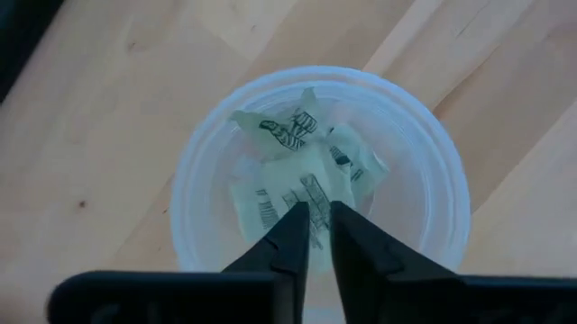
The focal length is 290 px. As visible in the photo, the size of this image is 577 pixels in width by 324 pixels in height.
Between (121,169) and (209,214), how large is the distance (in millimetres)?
60

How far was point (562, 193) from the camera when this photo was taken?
15.3cm

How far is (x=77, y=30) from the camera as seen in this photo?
0.158m

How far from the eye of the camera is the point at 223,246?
153 millimetres

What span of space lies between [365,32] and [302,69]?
0.038 meters

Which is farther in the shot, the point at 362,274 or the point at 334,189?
the point at 334,189

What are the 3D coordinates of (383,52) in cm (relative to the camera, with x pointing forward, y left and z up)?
(15.0, -4.8, 5.8)

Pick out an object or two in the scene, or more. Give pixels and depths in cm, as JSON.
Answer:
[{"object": "white-and-green sachet", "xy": [306, 184], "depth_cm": 13.3}]

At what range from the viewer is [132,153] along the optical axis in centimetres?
16.4

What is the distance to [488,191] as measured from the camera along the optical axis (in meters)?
0.155

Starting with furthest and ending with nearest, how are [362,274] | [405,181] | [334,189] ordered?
[405,181] > [334,189] > [362,274]

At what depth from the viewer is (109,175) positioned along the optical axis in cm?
16.6

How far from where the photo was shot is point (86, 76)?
16.0 cm

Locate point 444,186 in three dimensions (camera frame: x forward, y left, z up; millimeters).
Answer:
(144, -76, -11)

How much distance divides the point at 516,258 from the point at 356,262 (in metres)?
0.139

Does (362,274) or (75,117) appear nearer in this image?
(362,274)

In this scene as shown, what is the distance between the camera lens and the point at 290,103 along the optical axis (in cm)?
15.1

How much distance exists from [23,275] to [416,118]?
0.806ft
